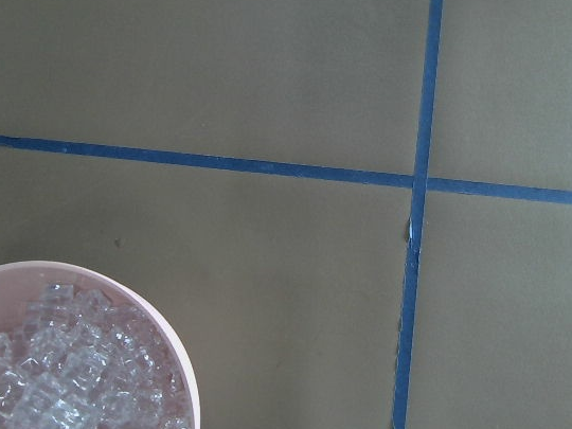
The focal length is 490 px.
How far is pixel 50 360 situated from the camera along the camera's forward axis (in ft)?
1.132

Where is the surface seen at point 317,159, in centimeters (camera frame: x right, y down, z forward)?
(2.5, -4.4, 39.4)

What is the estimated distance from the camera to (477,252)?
377 mm

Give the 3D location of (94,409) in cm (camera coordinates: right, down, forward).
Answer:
(-13.1, 13.3, 33.8)

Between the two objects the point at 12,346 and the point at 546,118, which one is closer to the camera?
the point at 12,346

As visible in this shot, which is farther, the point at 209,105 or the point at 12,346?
the point at 209,105

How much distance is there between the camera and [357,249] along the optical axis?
38.4 cm

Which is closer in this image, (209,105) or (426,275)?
(426,275)

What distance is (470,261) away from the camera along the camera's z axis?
1.235 ft

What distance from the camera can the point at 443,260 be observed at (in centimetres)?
37.8

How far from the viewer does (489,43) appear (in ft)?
1.294

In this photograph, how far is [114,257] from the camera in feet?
1.303

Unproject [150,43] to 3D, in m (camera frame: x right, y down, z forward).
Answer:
(-0.114, -0.144, 0.416)

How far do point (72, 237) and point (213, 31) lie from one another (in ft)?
0.679

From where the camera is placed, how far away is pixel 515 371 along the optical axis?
365 millimetres

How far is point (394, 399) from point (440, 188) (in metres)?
0.166

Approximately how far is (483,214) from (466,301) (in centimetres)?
6.9

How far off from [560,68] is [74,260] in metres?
0.421

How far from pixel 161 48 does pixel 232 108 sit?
8.2 cm

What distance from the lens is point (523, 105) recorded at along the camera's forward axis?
38.7 cm

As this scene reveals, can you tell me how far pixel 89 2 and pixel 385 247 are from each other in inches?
12.85
